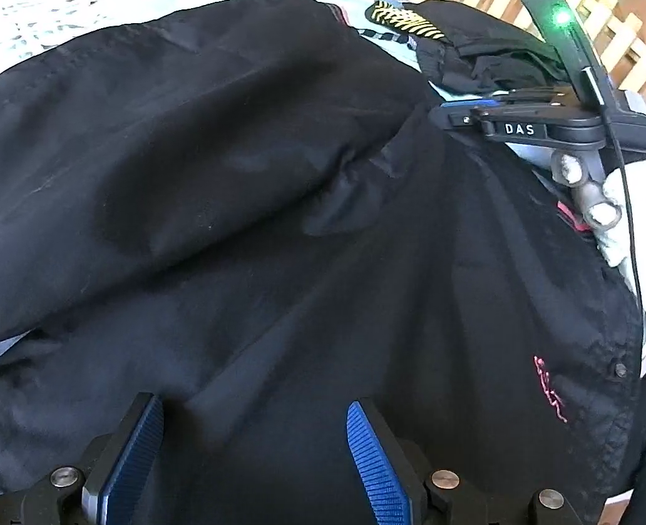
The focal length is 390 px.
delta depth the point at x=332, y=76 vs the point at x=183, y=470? around 17.0 cm
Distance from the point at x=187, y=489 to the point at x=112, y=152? around 12.9 cm
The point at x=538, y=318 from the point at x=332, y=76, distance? around 21.9 cm
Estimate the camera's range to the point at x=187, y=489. around 10.0 cm
